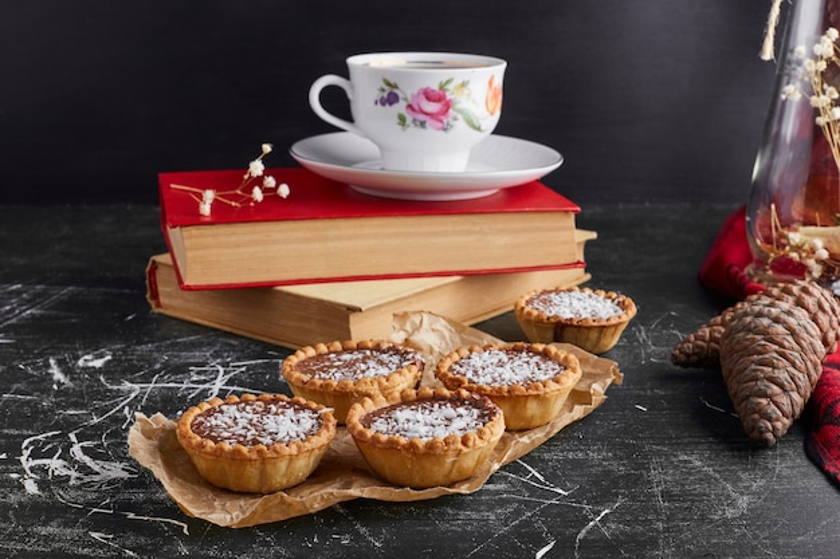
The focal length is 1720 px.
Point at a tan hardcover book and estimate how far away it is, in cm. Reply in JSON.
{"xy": [348, 303], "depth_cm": 87.9}
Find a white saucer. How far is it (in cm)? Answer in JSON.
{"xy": [427, 185], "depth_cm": 93.8}
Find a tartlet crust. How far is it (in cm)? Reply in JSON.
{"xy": [259, 456], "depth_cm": 72.8}
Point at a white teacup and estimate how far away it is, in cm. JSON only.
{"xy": [419, 106], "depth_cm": 95.0}
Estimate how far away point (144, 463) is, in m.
0.749
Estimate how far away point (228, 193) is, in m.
0.976
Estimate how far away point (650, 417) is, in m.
0.817
